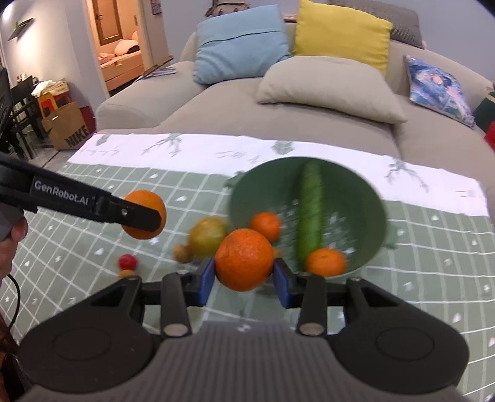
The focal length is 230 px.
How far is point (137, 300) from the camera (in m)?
0.08
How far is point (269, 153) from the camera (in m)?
0.49
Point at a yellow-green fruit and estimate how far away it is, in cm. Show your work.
Pixel: (208, 234)
Opposite edges: (192, 258), (218, 216)
Span in pixels = sqrt((218 - 192)^2 + (258 - 216)^2) = 49 px
Physical span: about 6.3 cm
Depth = focal length * physical span / span in pixels = 230 * 6.3 / 49 = 29.6 cm
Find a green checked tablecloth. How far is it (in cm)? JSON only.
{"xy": [77, 247], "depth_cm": 34.6}
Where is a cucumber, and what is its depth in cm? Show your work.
Pixel: (309, 210)
Opposite edges: (297, 215), (322, 216)
Span in pixels = sqrt((322 - 297)^2 + (216 - 215)^2) = 25 px
Physical span: about 3.3 cm
Depth = focal length * physical span / span in pixels = 230 * 3.3 / 25 = 30.4 cm
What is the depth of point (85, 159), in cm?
57.7
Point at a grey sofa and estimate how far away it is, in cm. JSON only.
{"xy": [234, 114], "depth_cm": 64.4}
